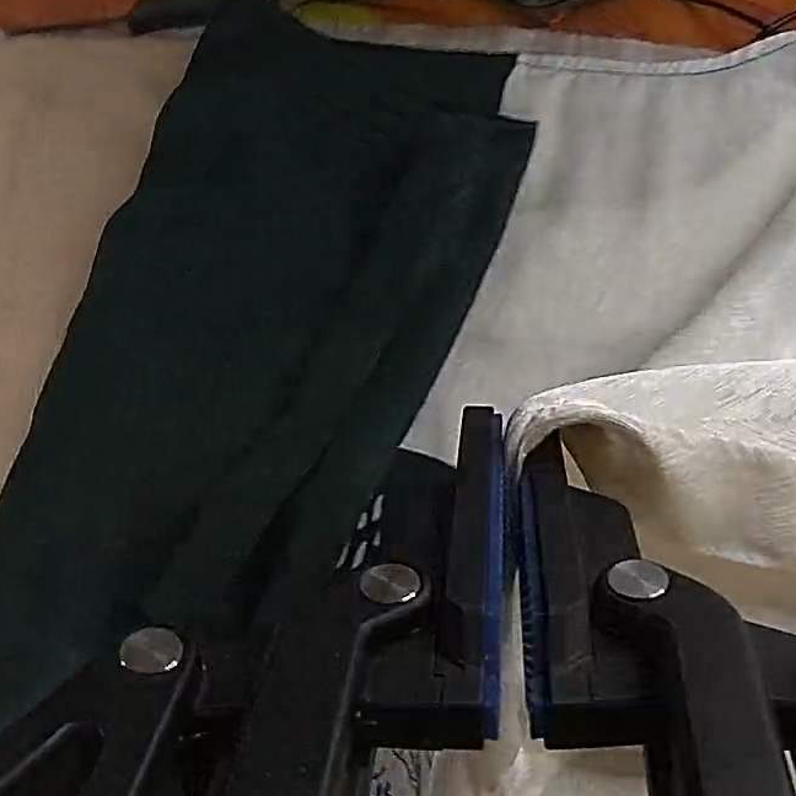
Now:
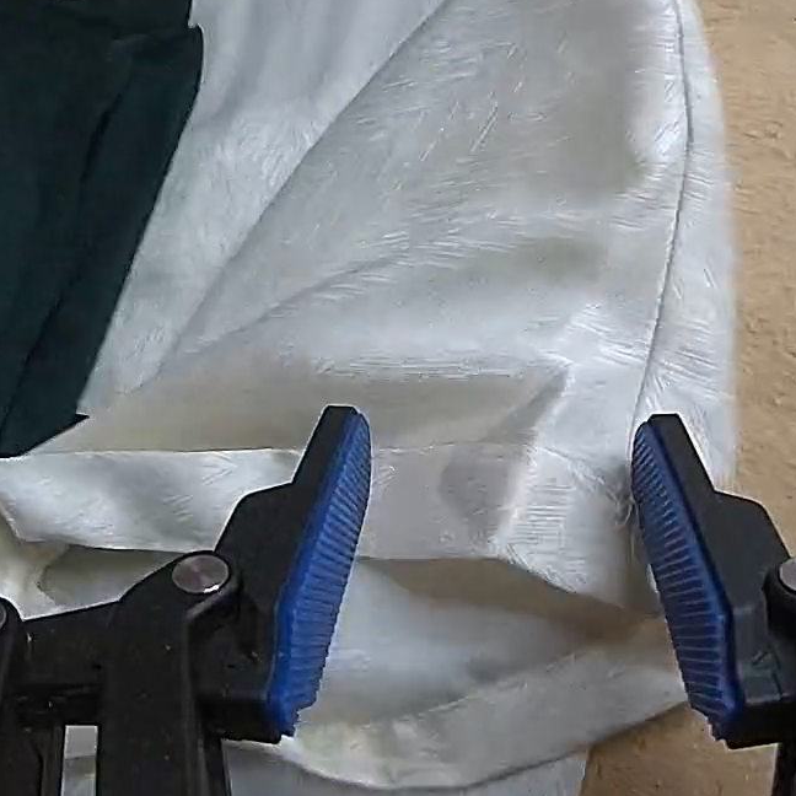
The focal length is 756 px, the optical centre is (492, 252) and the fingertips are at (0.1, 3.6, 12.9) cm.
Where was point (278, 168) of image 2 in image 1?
[612, 264]
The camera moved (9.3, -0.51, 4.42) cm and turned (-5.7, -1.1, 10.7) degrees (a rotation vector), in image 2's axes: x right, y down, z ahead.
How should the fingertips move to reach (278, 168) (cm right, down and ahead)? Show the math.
Same point in image 1: (612, 264)
Lens distortion: small
Corrected for the turn = (612, 264) rotated by (5.7, 1.1, -10.7) degrees = (621, 165)
Shift in x = 621 - 278 = 343 px
Pixels from centre = 621 - 492 = 129 px
Depth = (focal length * move right - pixels from centre * move ahead) / shift = (756 * 9.3 - 129 * 4.42) / 343 = (7030.8 - 570.18) / 343 = 6460.62 / 343 = 18.8 cm
Right of the camera ≈ -5.5 cm
Down from the camera ≈ -2.1 cm
Offset = (right, down, depth) - fingertips = (-5.5, -2.1, 18.8) - (0.1, 3.6, 12.9) = (-5.6, -5.7, 5.9) cm
Would the fingertips close on that exact spot? no
